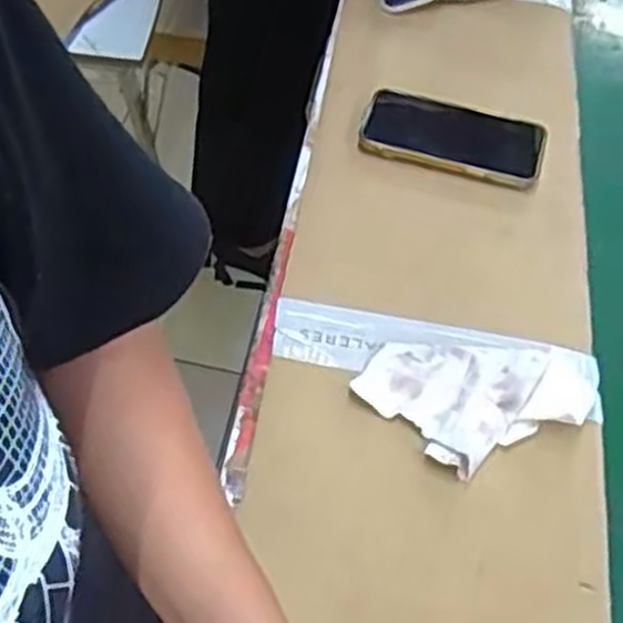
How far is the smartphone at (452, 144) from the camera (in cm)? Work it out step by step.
Edge pixels: (364, 116), (542, 160)
Physical size parallel to the image plane ≈ 17.2 cm
Size in the image = √((542 - 364)² + (160 - 116)²) = 183 px
Focal length ≈ 870 px
Distance = focal length × physical size / size in the image = 870 × 17.2 / 183 = 81.8 cm
